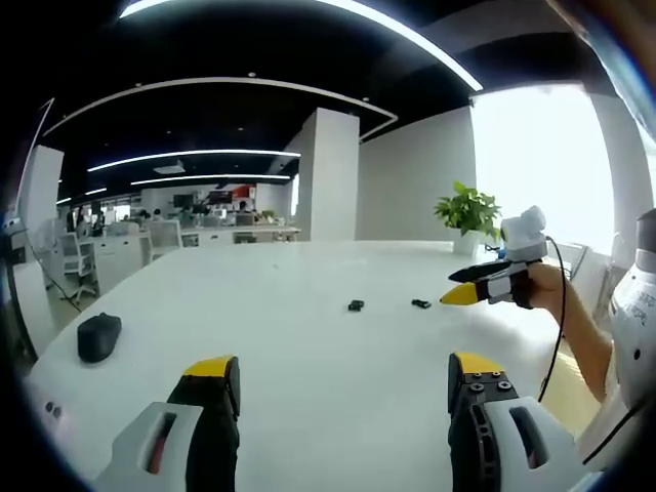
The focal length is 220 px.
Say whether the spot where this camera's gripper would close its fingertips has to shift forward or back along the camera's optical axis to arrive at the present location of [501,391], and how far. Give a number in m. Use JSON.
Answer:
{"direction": "back", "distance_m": 0.064}

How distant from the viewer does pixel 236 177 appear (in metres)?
5.017

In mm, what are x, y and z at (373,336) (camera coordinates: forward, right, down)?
(253, 44, 96)

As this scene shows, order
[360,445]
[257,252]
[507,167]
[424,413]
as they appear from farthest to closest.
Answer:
[507,167] → [257,252] → [424,413] → [360,445]

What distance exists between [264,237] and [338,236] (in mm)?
1169

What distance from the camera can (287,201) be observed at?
5.213 meters

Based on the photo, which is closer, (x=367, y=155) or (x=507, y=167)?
(x=507, y=167)

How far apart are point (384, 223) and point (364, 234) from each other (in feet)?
1.907

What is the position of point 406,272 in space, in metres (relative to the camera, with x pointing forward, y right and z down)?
(0.580, 0.190, 0.038)

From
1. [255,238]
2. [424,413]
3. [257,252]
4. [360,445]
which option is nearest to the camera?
[360,445]

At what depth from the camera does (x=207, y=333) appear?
22.6cm

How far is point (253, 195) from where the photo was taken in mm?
5058

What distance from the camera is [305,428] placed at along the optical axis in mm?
118

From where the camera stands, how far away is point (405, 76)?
1.916 meters

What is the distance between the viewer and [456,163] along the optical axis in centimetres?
230.1

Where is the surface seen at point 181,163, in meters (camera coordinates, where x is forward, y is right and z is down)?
(4.025, -3.866, -2.355)

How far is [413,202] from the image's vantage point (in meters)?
2.996

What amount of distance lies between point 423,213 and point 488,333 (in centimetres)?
289.6

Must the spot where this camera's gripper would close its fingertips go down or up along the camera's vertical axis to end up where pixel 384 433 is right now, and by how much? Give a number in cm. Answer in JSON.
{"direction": "down", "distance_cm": 7.3}

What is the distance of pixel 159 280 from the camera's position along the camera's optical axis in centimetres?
37.6

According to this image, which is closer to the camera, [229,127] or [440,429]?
[440,429]

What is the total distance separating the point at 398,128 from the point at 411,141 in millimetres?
446

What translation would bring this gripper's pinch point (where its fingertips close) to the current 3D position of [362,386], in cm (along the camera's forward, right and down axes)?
(4.3, 2.4, 6.2)

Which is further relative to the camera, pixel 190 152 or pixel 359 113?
pixel 190 152

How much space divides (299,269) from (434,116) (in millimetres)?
3164

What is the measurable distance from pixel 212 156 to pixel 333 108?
321.1 centimetres

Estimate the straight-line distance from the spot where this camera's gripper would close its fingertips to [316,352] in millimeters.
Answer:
108
